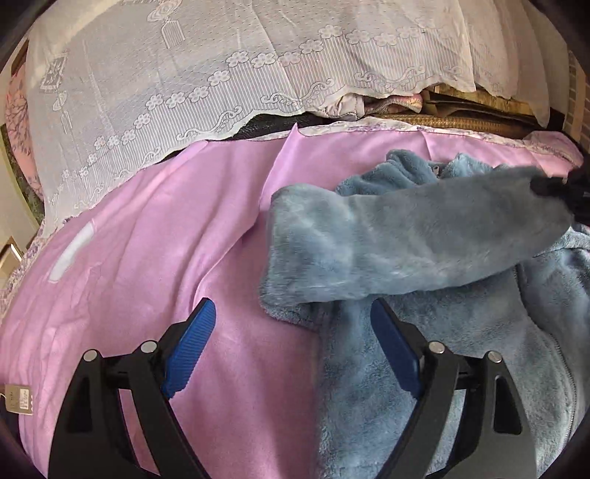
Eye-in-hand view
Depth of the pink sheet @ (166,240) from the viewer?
Its depth is about 9.4 inches.

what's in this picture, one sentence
A fluffy blue-grey garment being handled by grippers on a pink sheet, with white lace cloth behind it.

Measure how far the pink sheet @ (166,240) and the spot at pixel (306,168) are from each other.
Looks like 8.3 inches.

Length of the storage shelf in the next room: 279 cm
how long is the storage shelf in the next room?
279 cm

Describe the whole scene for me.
A fuzzy blue-grey zip garment is laid out on a pink cloth, with one sleeve folded across it and held by a dark gripper at the right. White lace fabric hangs over a stack of folded textiles at the back. Two black gripper fingers with blue pads reach in from the bottom.

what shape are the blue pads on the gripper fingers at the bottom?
Flat, roughly rectangular

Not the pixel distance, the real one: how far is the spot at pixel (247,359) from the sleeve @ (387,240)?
roughly 4.7 inches

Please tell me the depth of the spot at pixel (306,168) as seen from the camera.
Its depth is about 12.3 inches.

